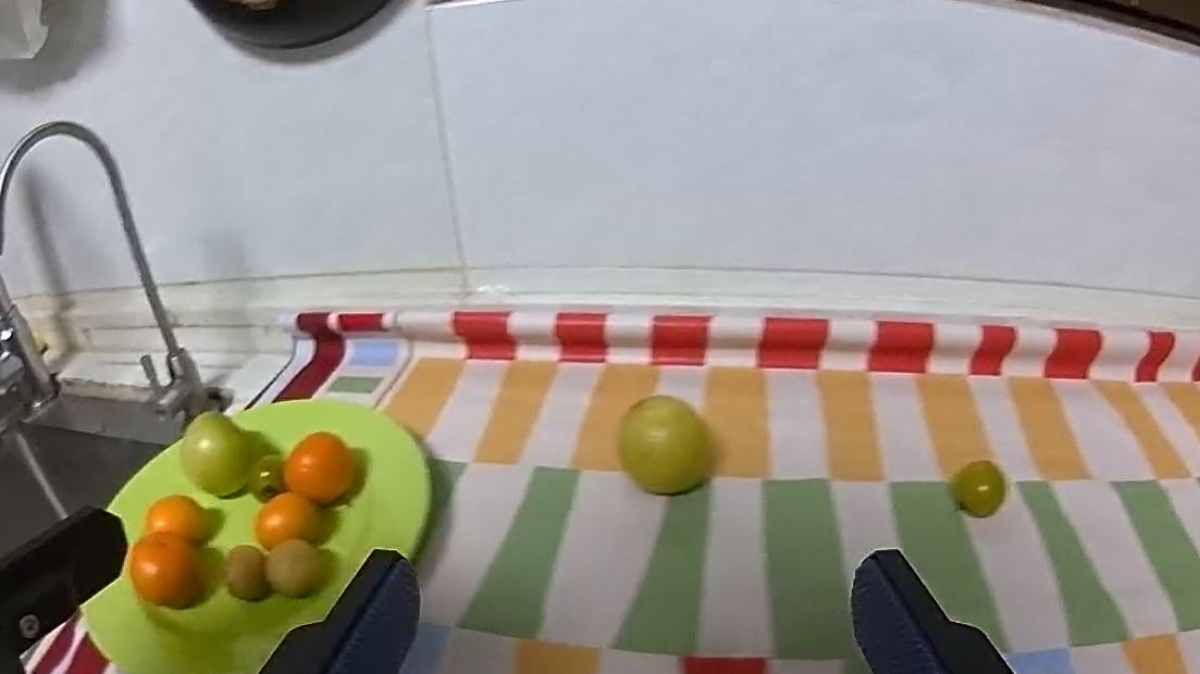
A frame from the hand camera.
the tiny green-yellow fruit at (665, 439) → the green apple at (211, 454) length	25.8 centimetres.
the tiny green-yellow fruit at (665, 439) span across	4.7 centimetres.
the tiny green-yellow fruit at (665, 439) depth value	33.2 centimetres.
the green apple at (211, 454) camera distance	32.8 centimetres.
